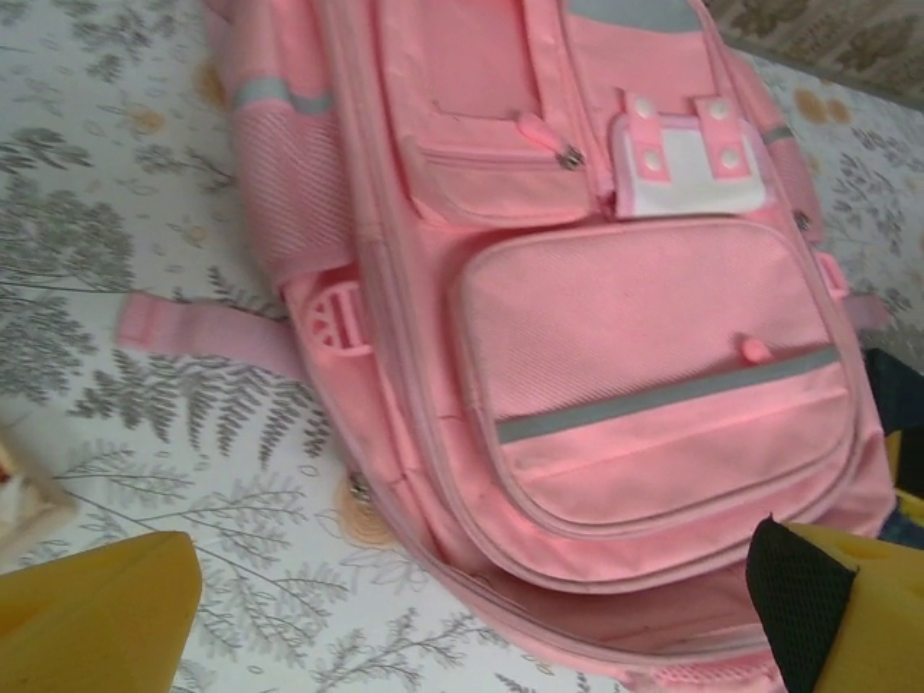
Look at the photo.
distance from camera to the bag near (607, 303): 0.277 m.
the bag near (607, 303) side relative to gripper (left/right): Right.
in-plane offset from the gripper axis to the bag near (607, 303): Right 0.066 m / down 0.030 m.
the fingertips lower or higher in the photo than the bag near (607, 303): Lower.
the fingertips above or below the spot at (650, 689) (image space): Above.
